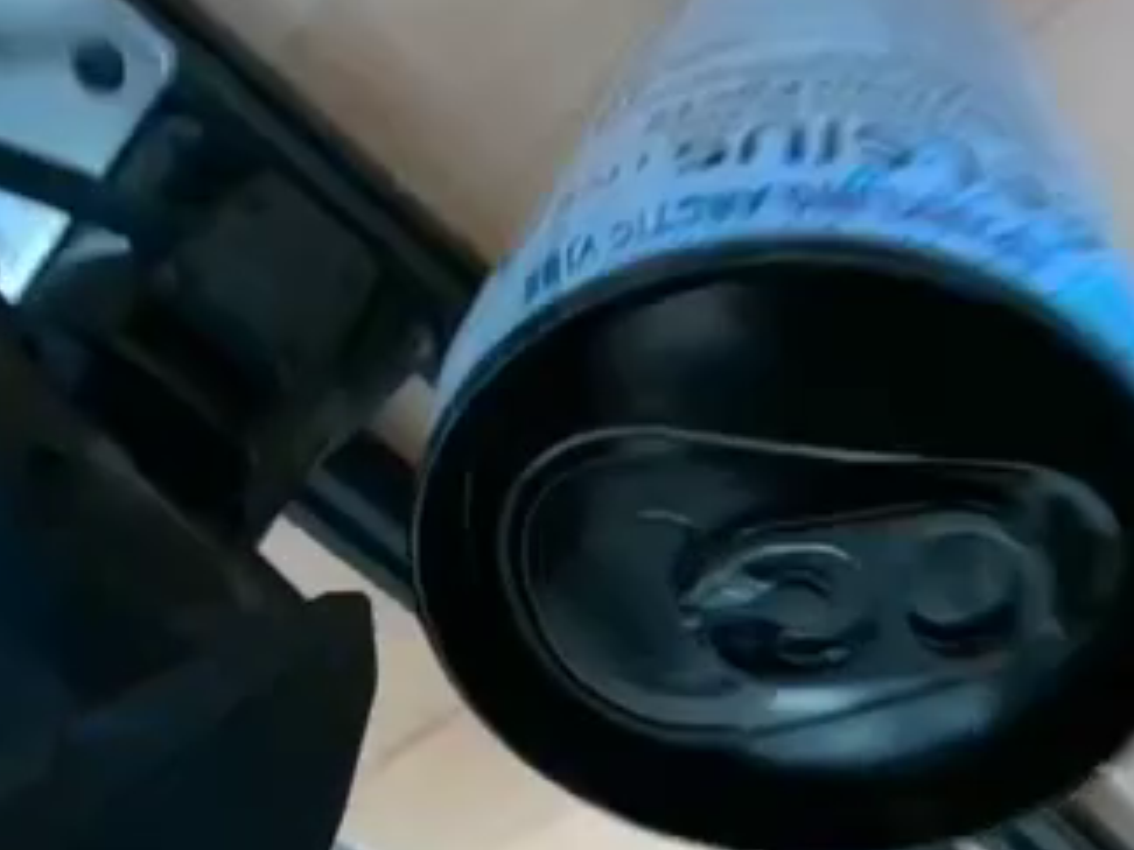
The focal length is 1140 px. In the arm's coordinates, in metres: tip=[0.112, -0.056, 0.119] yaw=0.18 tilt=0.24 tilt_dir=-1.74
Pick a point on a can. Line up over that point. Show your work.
Can: pixel (817, 540)
Where the gripper would land: (779, 638)
Offset right in the picture: about 0.002 m
Offset up in the picture: about 0.026 m
Picture right, in the arm's axes = (cos(yaw), sin(yaw)) = (cos(0.18), sin(0.18)) = (0.984, 0.179)
Picture up, in the arm's axes = (-sin(yaw), cos(yaw)) = (-0.179, 0.984)
Move = offset right * picture right + offset up * picture up = 0.002 * (0.984, 0.179) + 0.026 * (-0.179, 0.984) = (-0.003, 0.026) m
Target = tip + move = (0.112, -0.056) + (-0.003, 0.026) = (0.109, -0.030) m
Distance to move = sqrt((-0.003)^2 + 0.026^2) = 0.026 m
Already lined up (within 0.02 m)? 0.026 >= 0.02, so no
